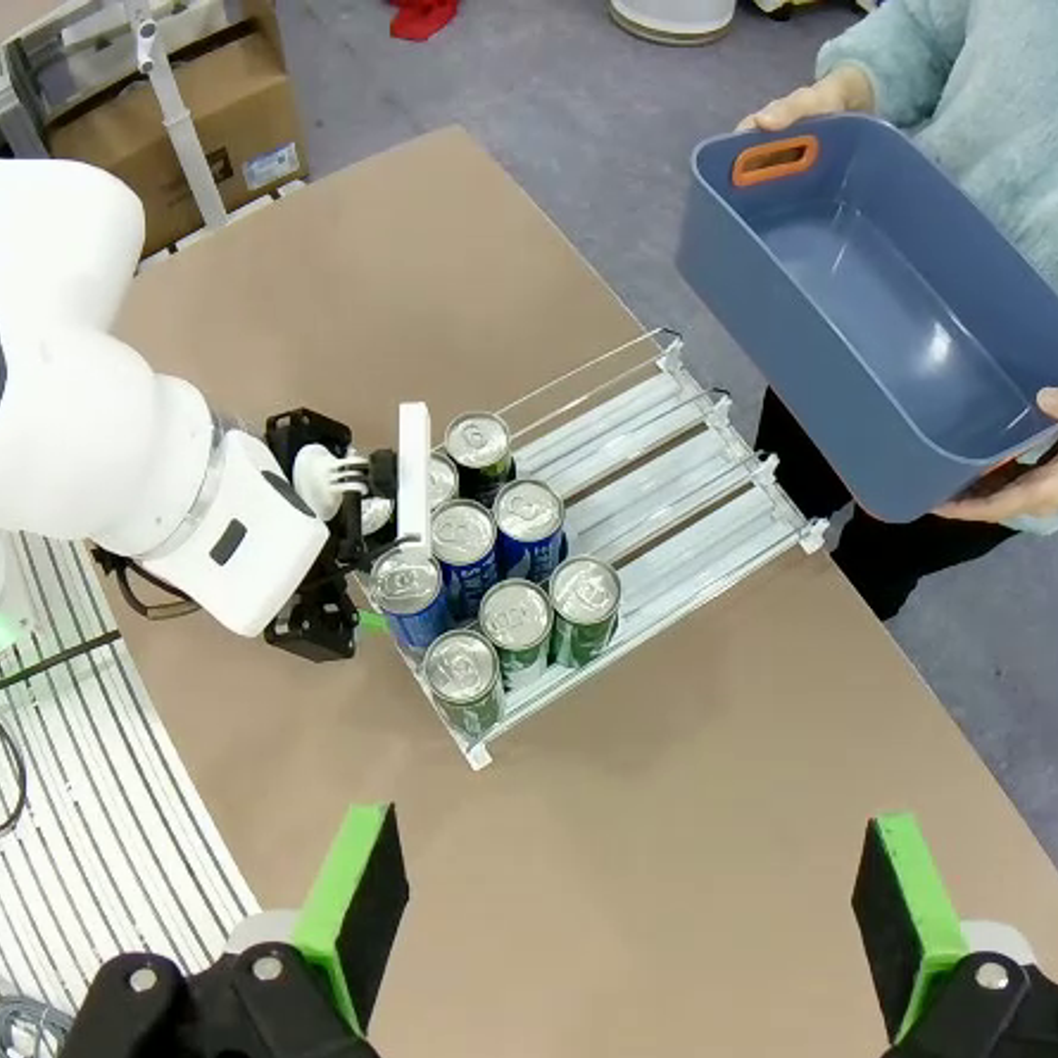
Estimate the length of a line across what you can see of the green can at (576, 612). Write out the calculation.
Real span ≈ 4.3 cm
Edge pixels: (555, 612), (616, 612)
Apparent span = 616 - 555 = 61 px
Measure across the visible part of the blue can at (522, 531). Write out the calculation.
Real span ≈ 4.7 cm
Edge pixels: (498, 531), (562, 531)
Apparent span = 562 - 498 = 64 px
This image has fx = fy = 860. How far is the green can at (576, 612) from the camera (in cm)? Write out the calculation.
Depth = focal length × real span / apparent span = 860 × 4.3 / 61 = 60.6 cm
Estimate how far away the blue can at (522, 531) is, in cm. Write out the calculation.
Depth = focal length × real span / apparent span = 860 × 4.7 / 64 = 63.2 cm
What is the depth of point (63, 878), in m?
0.735
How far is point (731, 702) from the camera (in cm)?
72.9
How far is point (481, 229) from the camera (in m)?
0.885
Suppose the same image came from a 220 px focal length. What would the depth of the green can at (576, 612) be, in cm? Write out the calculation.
Depth = focal length × real span / apparent span = 220 × 4.3 / 61 = 15.5 cm
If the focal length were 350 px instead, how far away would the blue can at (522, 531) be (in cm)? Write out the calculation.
Depth = focal length × real span / apparent span = 350 × 4.7 / 64 = 25.7 cm
